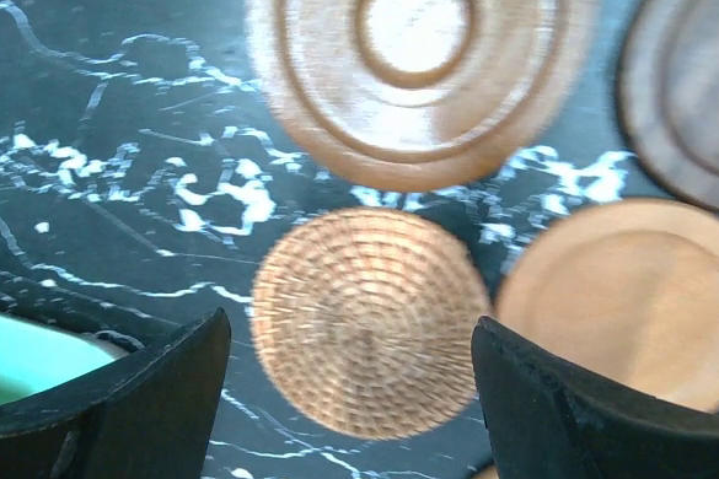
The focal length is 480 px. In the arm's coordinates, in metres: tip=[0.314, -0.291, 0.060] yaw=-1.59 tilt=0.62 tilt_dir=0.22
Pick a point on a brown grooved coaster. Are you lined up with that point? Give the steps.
Brown grooved coaster: pixel (688, 58)
Going straight down, the gripper lands at: (366, 290)
Offset right in the picture ≈ 0.098 m
Offset up in the picture ≈ 0.080 m
Picture right, in the arm's axes = (cos(yaw), sin(yaw)) = (cos(-1.59), sin(-1.59)) = (-0.019, -1.000)
Picture up, in the arm's axes = (-sin(yaw), cos(yaw)) = (1.000, -0.019)
Move = offset right × picture right + offset up × picture up = 0.098 × (-0.019, -1.000) + 0.080 × (1.000, -0.019) = (0.078, -0.100) m
Goal = tip + move = (0.314, -0.291) + (0.078, -0.100) = (0.392, -0.391) m
Length of the move = √(0.078² + (-0.100)²) = 0.127 m
Lined up (within 0.02 m)? 0.127 ≥ 0.02, so no
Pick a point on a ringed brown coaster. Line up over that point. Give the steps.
Ringed brown coaster: pixel (409, 76)
Going straight down, the gripper lands at: (366, 290)
Offset right in the picture ≈ 0.015 m
Offset up in the picture ≈ 0.076 m
Picture right, in the arm's axes = (cos(yaw), sin(yaw)) = (cos(-1.59), sin(-1.59)) = (-0.019, -1.000)
Picture up, in the arm's axes = (-sin(yaw), cos(yaw)) = (1.000, -0.019)
Move = offset right × picture right + offset up × picture up = 0.015 × (-0.019, -1.000) + 0.076 × (1.000, -0.019) = (0.076, -0.016) m
Goal = tip + move = (0.314, -0.291) + (0.076, -0.016) = (0.390, -0.307) m
Length of the move = √(0.076² + (-0.016)²) = 0.078 m
Already lined up (within 0.02 m)? 0.078 ≥ 0.02, so no
